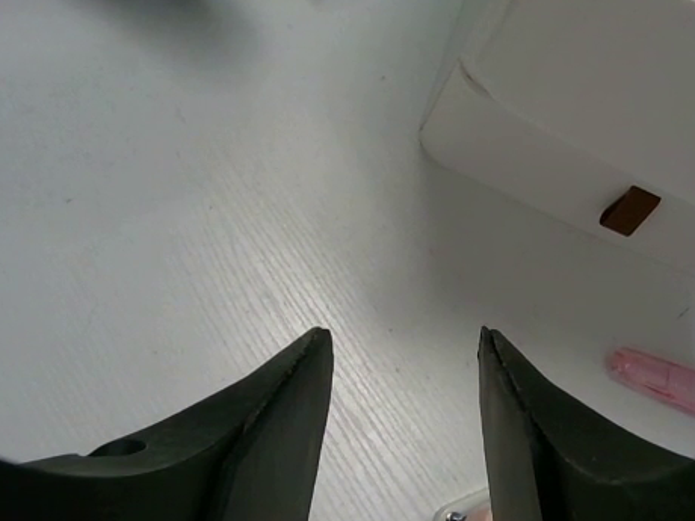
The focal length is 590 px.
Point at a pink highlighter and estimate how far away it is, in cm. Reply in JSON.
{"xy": [682, 388], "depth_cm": 37.4}
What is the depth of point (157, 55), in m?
0.357
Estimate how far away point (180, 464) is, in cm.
6.6
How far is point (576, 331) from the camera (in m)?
0.380
